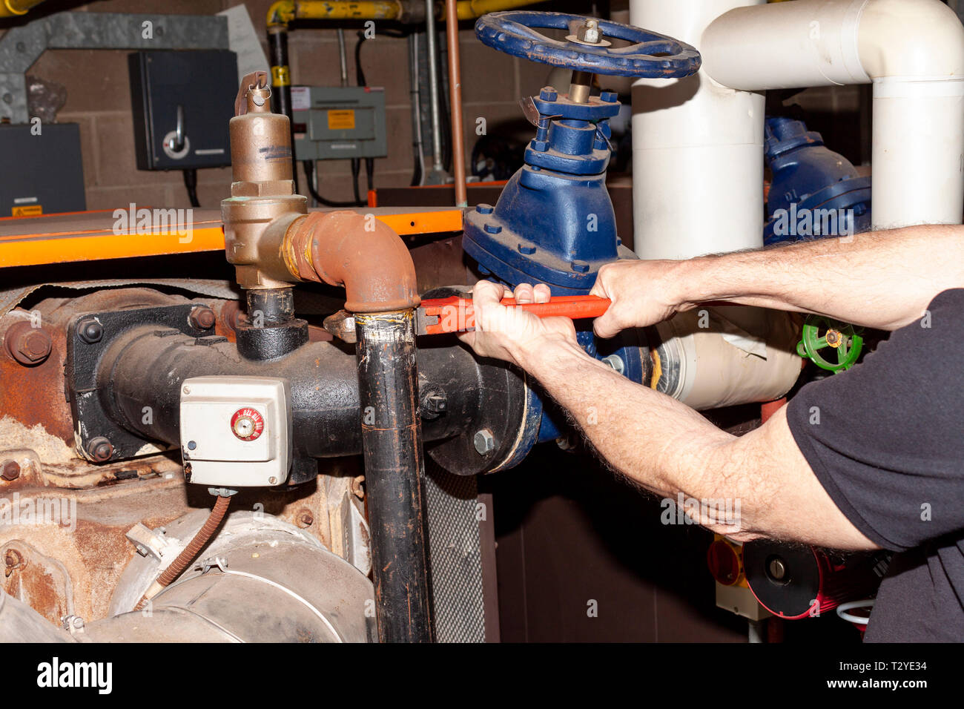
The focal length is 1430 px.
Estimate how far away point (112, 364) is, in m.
1.84
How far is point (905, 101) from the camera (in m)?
1.84
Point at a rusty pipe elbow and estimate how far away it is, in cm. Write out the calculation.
Pixel: (353, 259)
Endpoints: (288, 228), (417, 292)
Size in the image = √((417 − 288)² + (292 − 228)²) = 144 px
Physical size ≈ 16.1 cm
Distance from the camera = focal length × physical size / size in the image = 1430 × 16.1 / 144 = 159.9 cm
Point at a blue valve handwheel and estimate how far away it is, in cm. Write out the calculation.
Pixel: (583, 54)
Endpoints: (475, 27), (699, 64)
Size in the image = √((699 − 475)² + (64 − 27)²) = 227 px
Physical size ≈ 28.2 cm
Distance from the camera = focal length × physical size / size in the image = 1430 × 28.2 / 227 = 177.6 cm
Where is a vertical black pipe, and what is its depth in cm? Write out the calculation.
Pixel: (395, 475)
Endpoints: (384, 313), (407, 640)
Size in the image = √((407 − 384)² + (640 − 313)²) = 328 px
Physical size ≈ 37.0 cm
Distance from the camera = focal length × physical size / size in the image = 1430 × 37.0 / 328 = 161.3 cm
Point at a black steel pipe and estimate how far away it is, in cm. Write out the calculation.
Pixel: (311, 383)
Endpoints: (96, 377), (519, 386)
Size in the image = √((519 − 96)² + (386 − 377)²) = 423 px
Physical size ≈ 52.6 cm
Distance from the camera = focal length × physical size / size in the image = 1430 × 52.6 / 423 = 177.8 cm
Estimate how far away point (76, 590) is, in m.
1.89
